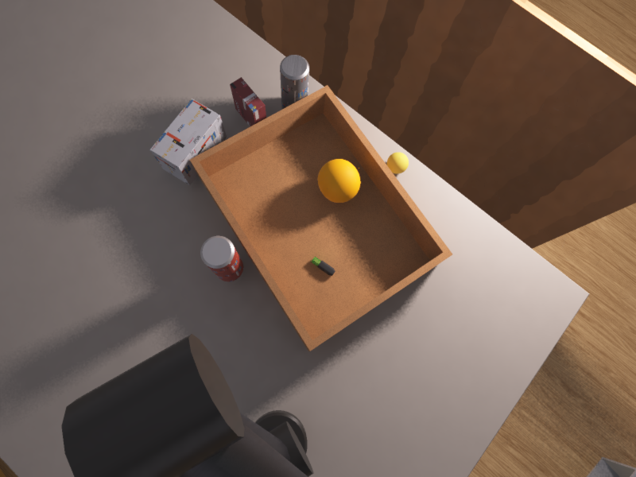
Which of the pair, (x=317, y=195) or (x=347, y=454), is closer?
(x=347, y=454)

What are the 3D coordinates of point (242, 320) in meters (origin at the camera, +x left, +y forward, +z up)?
(0.138, 0.769, -0.149)

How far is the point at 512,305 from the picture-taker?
80.4 cm

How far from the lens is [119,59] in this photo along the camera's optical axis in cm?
89.7

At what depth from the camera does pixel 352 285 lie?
794 mm

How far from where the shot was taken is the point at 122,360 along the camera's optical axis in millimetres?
740

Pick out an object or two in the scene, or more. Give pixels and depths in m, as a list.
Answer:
- plug (323,266): 0.787 m
- ball (397,162): 0.825 m
- box (188,140): 0.766 m

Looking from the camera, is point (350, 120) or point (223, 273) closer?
point (223, 273)

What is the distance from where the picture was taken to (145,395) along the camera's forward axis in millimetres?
246

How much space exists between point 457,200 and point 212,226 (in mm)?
488

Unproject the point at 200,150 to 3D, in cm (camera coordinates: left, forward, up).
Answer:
(21.9, 79.1, 16.4)

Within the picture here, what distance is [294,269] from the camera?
796 mm

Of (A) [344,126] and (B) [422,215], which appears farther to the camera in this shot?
(A) [344,126]

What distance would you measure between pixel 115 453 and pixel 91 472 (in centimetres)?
1.5

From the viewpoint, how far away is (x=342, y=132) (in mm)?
852

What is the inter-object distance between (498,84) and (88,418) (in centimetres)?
102.3

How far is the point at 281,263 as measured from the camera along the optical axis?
2.617ft

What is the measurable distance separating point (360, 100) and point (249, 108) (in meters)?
0.71
